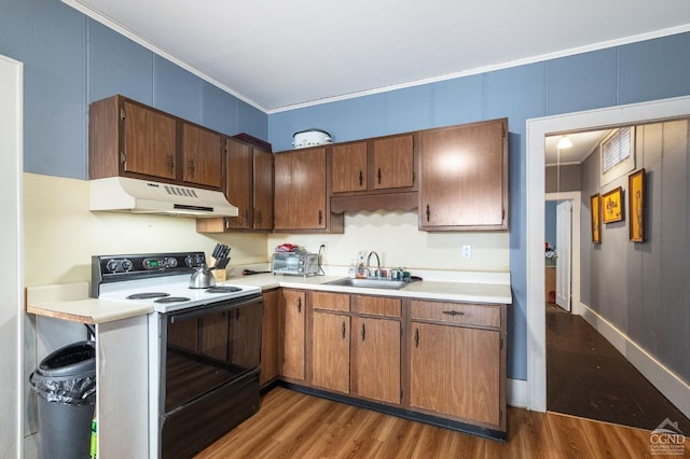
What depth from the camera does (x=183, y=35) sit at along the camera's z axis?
7.39 feet

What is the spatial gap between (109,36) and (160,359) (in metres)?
2.09

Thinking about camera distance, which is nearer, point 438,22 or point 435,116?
point 438,22

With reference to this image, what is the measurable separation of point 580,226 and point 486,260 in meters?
3.24

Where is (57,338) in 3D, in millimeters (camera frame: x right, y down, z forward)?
(-1649, 628, 1833)

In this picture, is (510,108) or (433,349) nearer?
(433,349)

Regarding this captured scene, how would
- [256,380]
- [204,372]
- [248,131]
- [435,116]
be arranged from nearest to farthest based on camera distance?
[204,372] < [256,380] < [435,116] < [248,131]

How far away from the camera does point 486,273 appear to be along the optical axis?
2.55 m

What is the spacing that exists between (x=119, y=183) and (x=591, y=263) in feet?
18.3

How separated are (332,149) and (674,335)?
312 cm

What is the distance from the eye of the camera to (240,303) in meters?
2.15

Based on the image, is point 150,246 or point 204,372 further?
point 150,246

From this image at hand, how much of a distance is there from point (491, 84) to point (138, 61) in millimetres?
2689

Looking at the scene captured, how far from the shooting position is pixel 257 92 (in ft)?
10.3

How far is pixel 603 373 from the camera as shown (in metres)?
2.97

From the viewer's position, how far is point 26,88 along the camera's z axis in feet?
5.68

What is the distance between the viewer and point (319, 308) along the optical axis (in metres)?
2.54

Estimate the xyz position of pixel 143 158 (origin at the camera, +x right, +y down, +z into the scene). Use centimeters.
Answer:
(-130, -46, 206)

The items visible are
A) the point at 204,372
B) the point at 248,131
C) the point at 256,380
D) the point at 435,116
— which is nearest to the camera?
the point at 204,372

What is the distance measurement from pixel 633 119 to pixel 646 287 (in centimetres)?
173

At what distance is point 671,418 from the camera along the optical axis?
2.23 metres

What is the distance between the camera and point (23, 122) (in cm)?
170

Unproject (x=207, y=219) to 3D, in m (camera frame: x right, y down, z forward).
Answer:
(-1.17, -0.09, 2.72)
